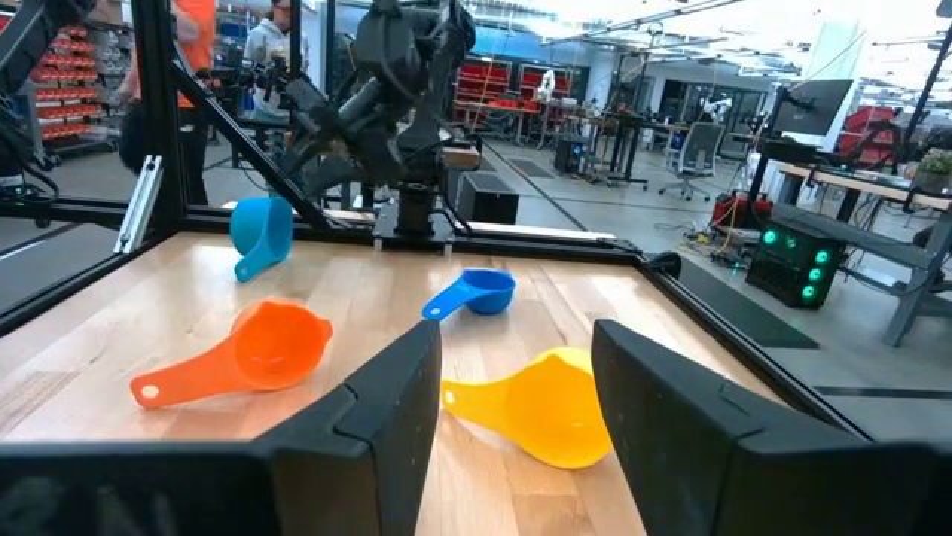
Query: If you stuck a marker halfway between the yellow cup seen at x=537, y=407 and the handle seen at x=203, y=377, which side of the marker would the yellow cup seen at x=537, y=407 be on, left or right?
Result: right
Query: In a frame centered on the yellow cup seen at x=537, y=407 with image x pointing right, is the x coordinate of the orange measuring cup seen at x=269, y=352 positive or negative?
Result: negative
